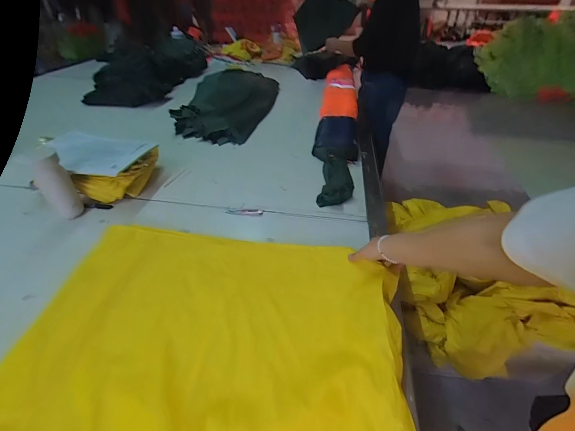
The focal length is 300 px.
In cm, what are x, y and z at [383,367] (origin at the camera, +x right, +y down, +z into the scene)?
(14.4, 22.8, 45.1)

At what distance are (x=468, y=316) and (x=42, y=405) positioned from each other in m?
1.056

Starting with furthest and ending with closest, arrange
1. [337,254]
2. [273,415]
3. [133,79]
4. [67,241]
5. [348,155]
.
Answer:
[133,79] > [348,155] > [67,241] > [337,254] > [273,415]

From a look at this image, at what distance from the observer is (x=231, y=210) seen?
0.810m

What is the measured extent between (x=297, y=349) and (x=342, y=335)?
81 millimetres

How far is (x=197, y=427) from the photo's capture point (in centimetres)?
41.7

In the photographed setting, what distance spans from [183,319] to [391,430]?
1.258 ft

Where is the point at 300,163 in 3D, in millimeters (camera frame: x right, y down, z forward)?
(47, -189, 1102)

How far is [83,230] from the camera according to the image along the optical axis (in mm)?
795

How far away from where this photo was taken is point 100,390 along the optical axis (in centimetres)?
45.5

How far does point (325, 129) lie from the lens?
135.7 centimetres

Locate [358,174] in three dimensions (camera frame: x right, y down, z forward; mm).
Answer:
(227, -130, 967)

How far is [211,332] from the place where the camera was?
1.794 feet

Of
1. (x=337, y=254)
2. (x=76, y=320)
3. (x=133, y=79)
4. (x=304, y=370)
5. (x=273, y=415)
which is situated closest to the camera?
(x=273, y=415)

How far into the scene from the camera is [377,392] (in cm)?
43.1

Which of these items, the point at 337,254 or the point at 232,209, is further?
the point at 232,209

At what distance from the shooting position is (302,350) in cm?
50.7

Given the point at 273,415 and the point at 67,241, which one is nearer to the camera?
the point at 273,415

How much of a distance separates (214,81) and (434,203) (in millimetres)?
1173

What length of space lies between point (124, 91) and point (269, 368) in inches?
57.31

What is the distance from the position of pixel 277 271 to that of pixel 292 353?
18.6 cm

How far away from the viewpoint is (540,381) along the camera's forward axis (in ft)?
3.309

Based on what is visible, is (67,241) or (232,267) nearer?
(232,267)
